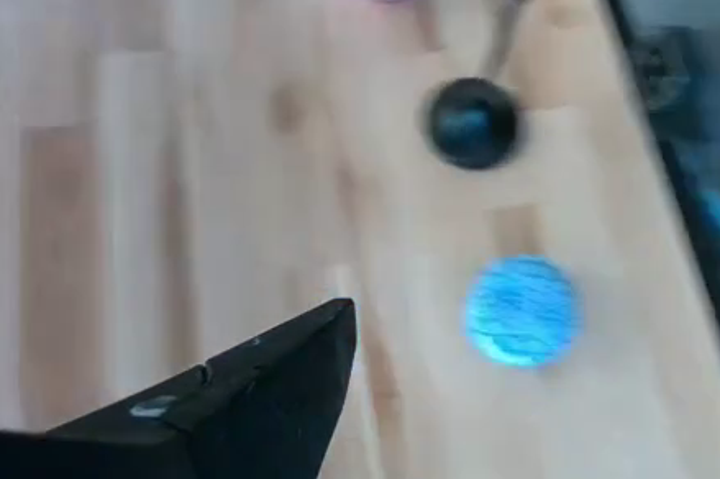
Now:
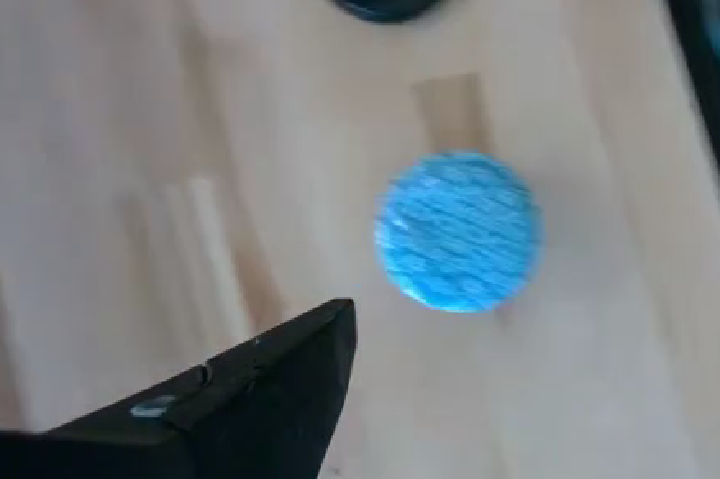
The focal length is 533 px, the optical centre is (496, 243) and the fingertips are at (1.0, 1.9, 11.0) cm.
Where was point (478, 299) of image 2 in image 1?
[538, 356]
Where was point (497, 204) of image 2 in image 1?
[552, 291]
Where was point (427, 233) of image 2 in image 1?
[505, 307]
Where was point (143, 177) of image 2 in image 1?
[304, 260]
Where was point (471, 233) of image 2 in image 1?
[535, 309]
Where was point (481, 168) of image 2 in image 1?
[541, 266]
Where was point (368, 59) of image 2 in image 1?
[459, 192]
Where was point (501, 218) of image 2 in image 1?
[554, 301]
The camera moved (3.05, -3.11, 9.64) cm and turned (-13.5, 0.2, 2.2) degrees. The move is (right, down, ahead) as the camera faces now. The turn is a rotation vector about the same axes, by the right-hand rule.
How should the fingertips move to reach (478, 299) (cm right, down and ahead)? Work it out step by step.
In image 1: (538, 356)
Lens distortion: small
Without the rotation = (538, 356) rotated by (13.5, -0.2, -2.2) degrees = (537, 227)
Shift in y = 227 - 299 = -72 px
Pixels from centre = 227 - 243 = -16 px
Depth = (focal length * move down - pixels from centre * move ahead) / shift = (533 * (-3.11) - (-16) * 9.64) / (-72) = (-1657.63 - (-154.24)) / (-72) = -1503.39 / (-72) = 20.9 cm
Right of the camera = (x - centre x) * depth / focal length = (478 - 496) * 20.9 / 533 = -0.7 cm
Down from the camera = (y - centre y) * depth / focal length = (299 - 243) * 20.9 / 533 = 2.2 cm
Offset = (right, down, depth) - fingertips = (-0.7, 2.2, 20.9) - (1.0, 1.9, 11.0) = (-1.7, 0.3, 9.9) cm
Between the fingers? no
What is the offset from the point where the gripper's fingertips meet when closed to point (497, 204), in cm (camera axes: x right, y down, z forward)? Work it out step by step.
In image 1: (552, 291)
Lens distortion: small
Without the rotation = (552, 291) rotated by (13.5, -0.2, -2.2) degrees = (550, 163)
Shift in x = 550 - 497 = 53 px
Pixels from centre = 550 - 496 = 54 px
Depth = (focal length * move right - pixels from centre * move ahead) / shift = (533 * 3.05 - 54 * 9.64) / 53 = (1625.65 - 520.56) / 53 = 1105.09 / 53 = 20.9 cm
Right of the camera = (x - centre x) * depth / focal length = (497 - 496) * 20.9 / 533 = 0.0 cm
Down from the camera = (y - centre y) * depth / focal length = (204 - 243) * 20.9 / 533 = -1.5 cm
Offset = (right, down, depth) - fingertips = (0.0, -1.5, 20.9) - (1.0, 1.9, 11.0) = (-1.0, -3.4, 9.9) cm
Between the fingers? no
